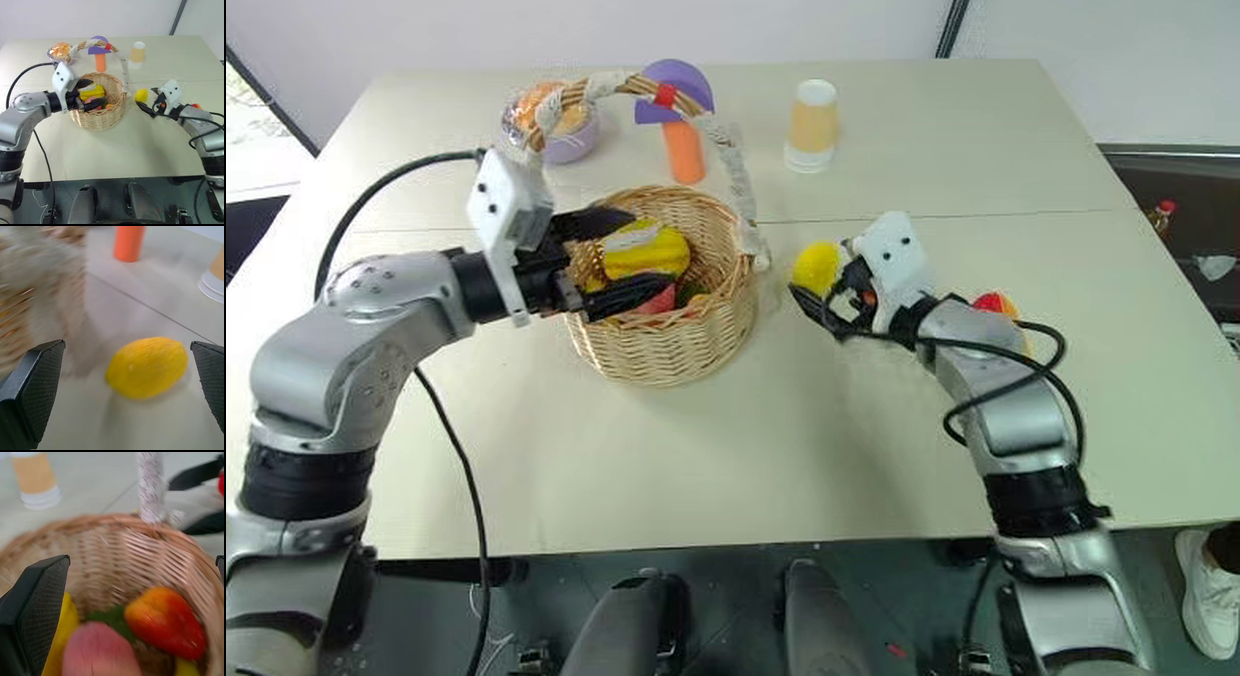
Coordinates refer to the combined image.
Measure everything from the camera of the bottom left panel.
**How wide does the hand have to open to take the mango at pixel (168, 622) in inches?**
In reality, the mango at pixel (168, 622) is 1.9 in wide.

**Which one is closer to the lens, the pink peach at pixel (101, 654) or the mango at pixel (168, 622), in this image?**
Weighing the pink peach at pixel (101, 654) against the mango at pixel (168, 622) for camera distance, the nearer is the pink peach.

**Guess the length of the mango at pixel (168, 622). [inches]**
The longest measurement of the mango at pixel (168, 622) is around 2.6 in.

